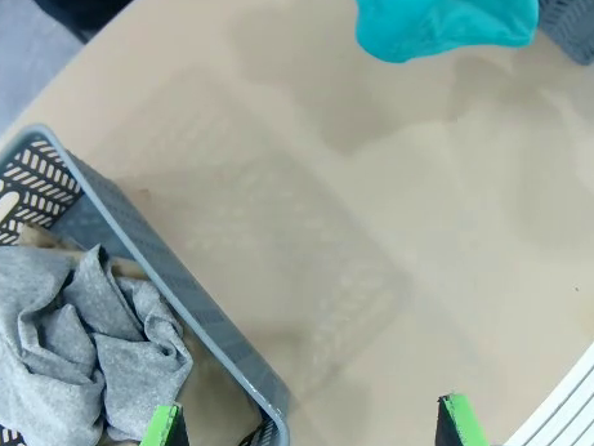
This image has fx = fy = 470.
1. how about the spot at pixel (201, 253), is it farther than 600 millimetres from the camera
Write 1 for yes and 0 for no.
0
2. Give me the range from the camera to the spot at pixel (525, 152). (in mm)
about 405 millimetres
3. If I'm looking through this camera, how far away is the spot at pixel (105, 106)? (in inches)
about 17.6 inches
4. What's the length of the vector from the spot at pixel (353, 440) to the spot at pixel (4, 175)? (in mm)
about 372 millimetres
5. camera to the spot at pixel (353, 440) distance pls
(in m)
about 0.381 metres
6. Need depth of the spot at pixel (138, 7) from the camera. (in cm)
about 46.3 centimetres
